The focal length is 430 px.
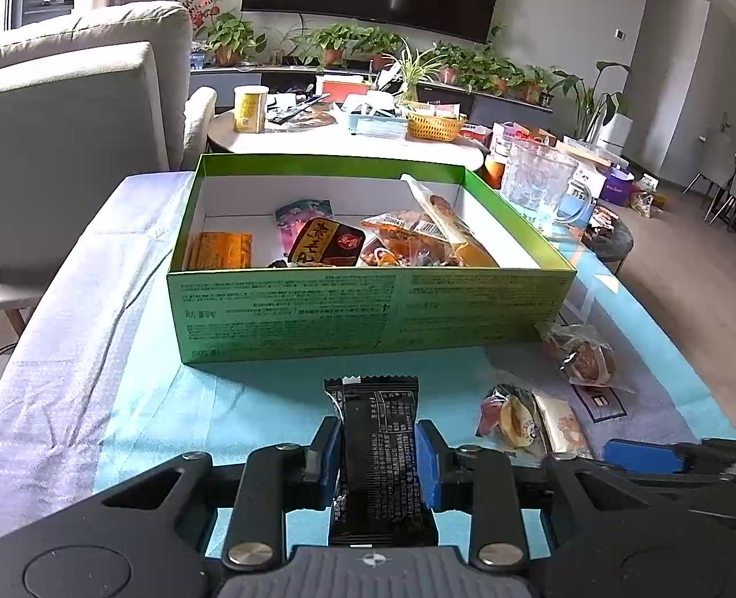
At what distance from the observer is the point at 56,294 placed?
0.905 feet

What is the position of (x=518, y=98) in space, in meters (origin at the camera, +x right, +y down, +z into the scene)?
(1.006, -1.374, 2.547)

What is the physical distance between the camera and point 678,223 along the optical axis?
2604 mm

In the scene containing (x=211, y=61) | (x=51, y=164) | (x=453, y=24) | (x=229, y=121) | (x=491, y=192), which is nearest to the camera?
(x=491, y=192)

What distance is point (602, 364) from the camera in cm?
26.8

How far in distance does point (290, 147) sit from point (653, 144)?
4.10 meters

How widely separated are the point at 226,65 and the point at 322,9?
65.3 cm

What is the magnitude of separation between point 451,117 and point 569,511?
1.16m

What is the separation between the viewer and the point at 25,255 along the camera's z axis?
69.4 cm

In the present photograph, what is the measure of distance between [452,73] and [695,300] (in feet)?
6.30

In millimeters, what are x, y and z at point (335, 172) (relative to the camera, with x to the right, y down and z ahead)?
(-31, -122, 401)

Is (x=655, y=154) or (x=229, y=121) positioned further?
(x=655, y=154)

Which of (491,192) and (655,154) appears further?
(655,154)

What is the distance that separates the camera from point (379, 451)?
0.13 meters

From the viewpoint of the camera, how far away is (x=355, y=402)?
0.14m

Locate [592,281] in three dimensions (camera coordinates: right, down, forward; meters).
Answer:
(0.240, -0.022, 0.416)

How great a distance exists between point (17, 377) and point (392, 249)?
0.921 ft

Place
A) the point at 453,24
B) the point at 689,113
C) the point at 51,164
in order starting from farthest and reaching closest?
the point at 689,113
the point at 453,24
the point at 51,164

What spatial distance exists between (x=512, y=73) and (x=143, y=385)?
2.87 meters

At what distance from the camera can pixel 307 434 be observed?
0.725 ft

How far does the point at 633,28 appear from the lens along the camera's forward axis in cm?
249.1

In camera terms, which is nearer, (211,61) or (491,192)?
(491,192)

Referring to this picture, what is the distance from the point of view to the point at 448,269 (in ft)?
0.82
